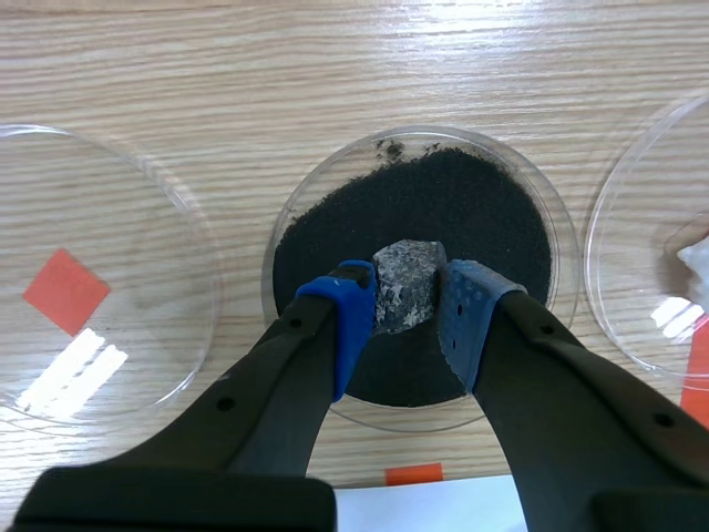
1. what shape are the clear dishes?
round and shallow
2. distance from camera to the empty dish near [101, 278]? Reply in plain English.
The depth is 13.4 cm.
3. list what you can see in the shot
A gripper with blue fingertips, a grey rock, three clear dishes, black powder, red-orange square pieces, a whitish object at the right edge and a white sheet on a wood-grain table.
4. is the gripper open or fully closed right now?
It's partly open, with its blue fingertips closed around a grey rock.
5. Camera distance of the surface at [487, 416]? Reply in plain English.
Roughly 12.5 cm from the viewpoint.
